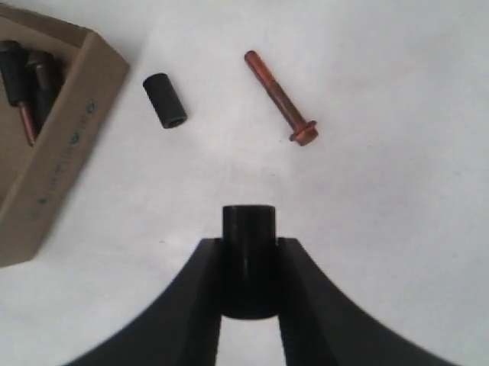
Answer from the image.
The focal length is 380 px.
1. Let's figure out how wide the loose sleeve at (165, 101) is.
Roughly 19 mm.
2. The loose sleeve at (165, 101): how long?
Roughly 39 mm.
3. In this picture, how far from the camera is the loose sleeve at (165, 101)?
Roughly 262 mm.
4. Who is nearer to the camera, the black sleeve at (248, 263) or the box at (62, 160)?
The black sleeve.
